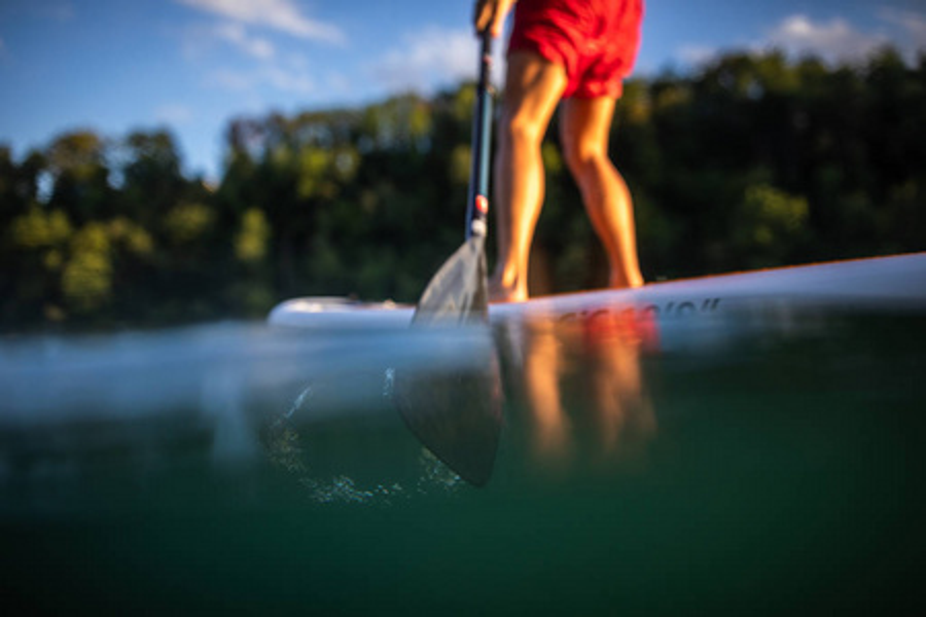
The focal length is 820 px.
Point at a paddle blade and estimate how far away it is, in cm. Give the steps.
Pixel: (455, 414)
Edges: (437, 363), (484, 484)
Span in the image = √((484 - 437)² + (484 - 363)²) = 130 px
Actual span ≈ 24.1 cm
Distance = focal length · actual span / span in the image = 820 · 24.1 / 130 = 152.0 cm
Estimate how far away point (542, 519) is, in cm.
124.0
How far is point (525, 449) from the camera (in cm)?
137.6
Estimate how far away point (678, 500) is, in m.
1.25
